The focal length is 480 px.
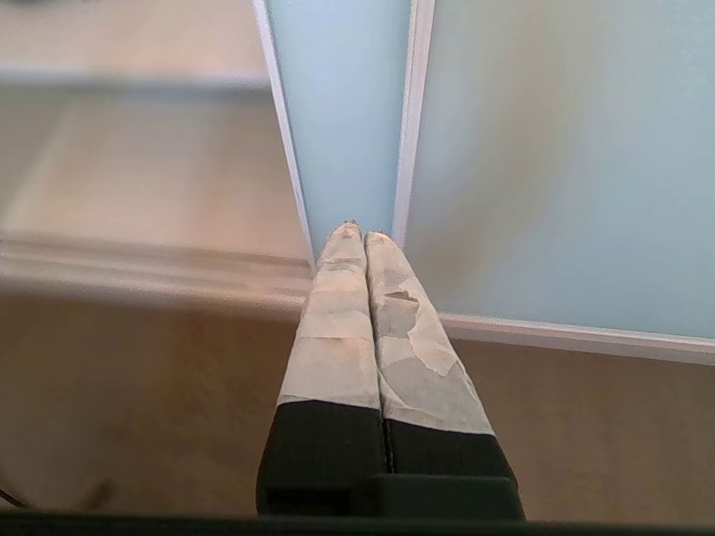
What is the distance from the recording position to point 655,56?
0.429 meters

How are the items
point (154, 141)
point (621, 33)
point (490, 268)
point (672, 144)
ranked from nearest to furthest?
point (621, 33), point (672, 144), point (490, 268), point (154, 141)

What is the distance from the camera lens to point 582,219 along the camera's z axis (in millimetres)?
628

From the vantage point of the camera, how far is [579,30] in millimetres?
412

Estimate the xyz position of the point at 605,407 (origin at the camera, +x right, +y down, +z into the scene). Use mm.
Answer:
(465, 263, 938)

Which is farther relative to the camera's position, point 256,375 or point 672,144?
point 256,375

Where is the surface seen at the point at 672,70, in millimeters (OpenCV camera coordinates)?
(274, -173, 439)

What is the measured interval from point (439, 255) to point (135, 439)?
671 mm

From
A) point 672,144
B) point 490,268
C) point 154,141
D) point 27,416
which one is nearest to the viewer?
point 672,144

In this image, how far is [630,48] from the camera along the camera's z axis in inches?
16.65

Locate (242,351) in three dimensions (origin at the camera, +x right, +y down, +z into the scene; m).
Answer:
(-0.240, 0.173, 0.979)

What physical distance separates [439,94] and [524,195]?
0.189m

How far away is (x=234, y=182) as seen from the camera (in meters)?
1.097

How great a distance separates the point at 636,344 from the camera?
91.4 cm

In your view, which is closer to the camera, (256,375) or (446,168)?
(446,168)

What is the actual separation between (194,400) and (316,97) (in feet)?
2.173

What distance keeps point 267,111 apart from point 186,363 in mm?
649

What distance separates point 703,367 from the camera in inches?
38.48

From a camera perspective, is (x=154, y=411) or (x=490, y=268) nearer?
(x=490, y=268)

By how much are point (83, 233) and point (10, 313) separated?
0.245 metres

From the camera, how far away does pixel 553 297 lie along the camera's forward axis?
31.57 inches

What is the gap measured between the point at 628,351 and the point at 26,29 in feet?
3.704

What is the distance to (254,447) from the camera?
2.905 ft
